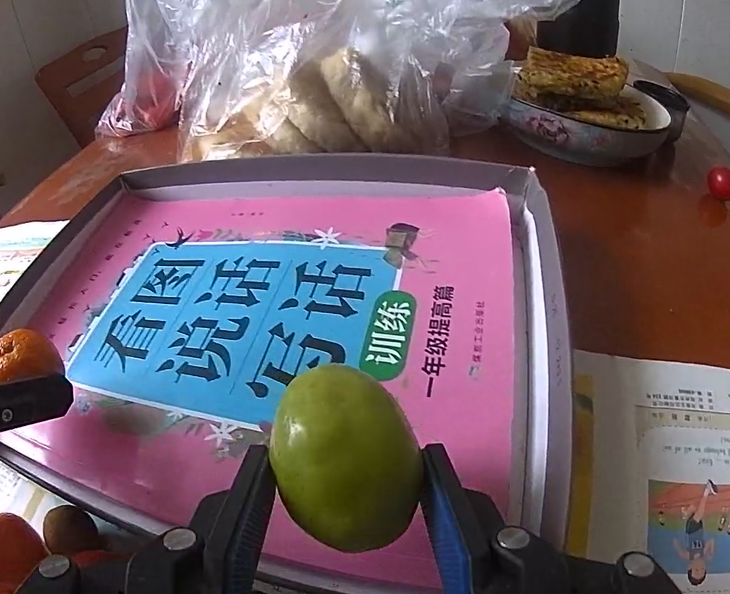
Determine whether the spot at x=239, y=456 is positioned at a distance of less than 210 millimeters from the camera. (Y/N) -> Y
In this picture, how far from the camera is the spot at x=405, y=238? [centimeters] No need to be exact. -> Approximately 24 centimeters.
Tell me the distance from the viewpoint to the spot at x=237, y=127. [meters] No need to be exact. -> It's 0.29 meters away.
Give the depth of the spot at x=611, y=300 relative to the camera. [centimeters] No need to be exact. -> 21 centimeters from the camera.
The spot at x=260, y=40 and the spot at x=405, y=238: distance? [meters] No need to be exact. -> roughly 0.19 meters
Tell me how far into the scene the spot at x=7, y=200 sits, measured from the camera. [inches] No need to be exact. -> Looks like 33 inches.
